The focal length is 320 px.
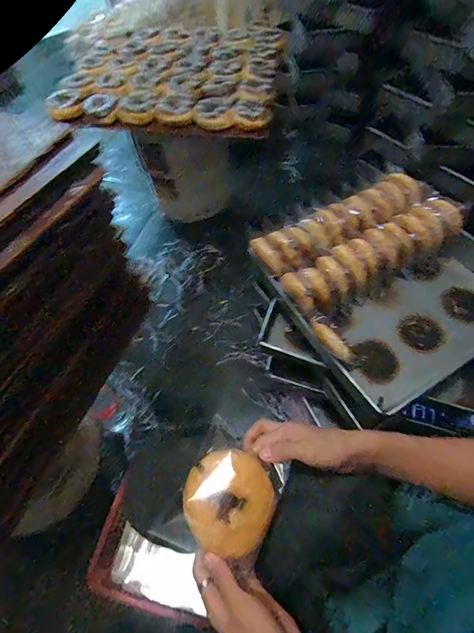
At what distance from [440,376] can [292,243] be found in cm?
36.6

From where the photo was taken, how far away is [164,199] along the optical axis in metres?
1.085

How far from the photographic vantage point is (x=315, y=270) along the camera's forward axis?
589 mm

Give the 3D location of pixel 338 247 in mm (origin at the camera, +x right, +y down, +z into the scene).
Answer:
(197, -134, 618)

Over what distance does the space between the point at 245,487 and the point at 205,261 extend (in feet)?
2.505

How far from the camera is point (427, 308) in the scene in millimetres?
707

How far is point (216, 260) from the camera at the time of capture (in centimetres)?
100.4

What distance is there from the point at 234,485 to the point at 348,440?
0.454 ft

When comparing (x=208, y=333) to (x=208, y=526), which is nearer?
(x=208, y=526)

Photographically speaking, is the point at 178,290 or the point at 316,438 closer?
the point at 316,438

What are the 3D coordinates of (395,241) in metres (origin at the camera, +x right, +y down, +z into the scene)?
(0.301, -0.142, 0.606)

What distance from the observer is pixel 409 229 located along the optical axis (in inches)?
24.13

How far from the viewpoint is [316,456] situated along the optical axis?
34.9 centimetres

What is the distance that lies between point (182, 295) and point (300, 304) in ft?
1.535

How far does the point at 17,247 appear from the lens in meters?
0.264

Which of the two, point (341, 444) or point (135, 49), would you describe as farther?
point (135, 49)

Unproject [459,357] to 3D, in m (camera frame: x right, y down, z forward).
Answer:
(0.412, 0.076, 0.594)

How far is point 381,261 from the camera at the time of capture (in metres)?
0.617

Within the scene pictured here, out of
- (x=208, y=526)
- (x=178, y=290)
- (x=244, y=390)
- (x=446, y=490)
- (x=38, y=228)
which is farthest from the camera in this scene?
(x=178, y=290)

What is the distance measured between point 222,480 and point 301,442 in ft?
0.309

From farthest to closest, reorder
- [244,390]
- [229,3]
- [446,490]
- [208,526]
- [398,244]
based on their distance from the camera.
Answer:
[229,3] > [244,390] > [398,244] > [446,490] > [208,526]

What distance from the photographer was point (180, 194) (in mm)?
1028

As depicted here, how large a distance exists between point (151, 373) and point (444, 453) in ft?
2.222
